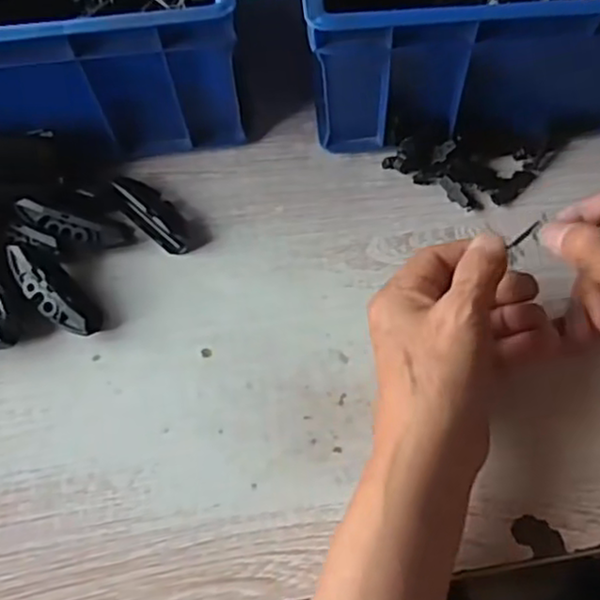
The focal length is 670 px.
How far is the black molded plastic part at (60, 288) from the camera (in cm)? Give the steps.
Endpoints: (8, 243), (91, 334)
Physical size: about 7.5 cm
Size in the image = sqrt((91 - 8)^2 + (334 - 243)^2) = 123 px
Distance = focal length * physical size / size in the image = 670 * 7.5 / 123 = 40.9 cm
